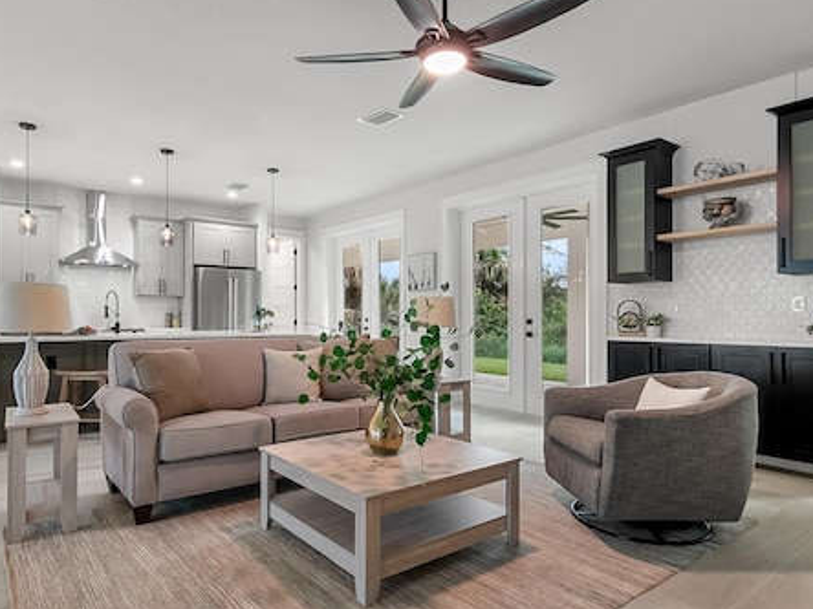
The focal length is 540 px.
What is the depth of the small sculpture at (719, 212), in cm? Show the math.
Edge pixels: (701, 212), (741, 212)
Physical size: about 30.2 cm
Apparent size = 741 - 701 = 40 px
Distance = focal length * physical size / apparent size = 540 * 30.2 / 40 = 407.7 cm
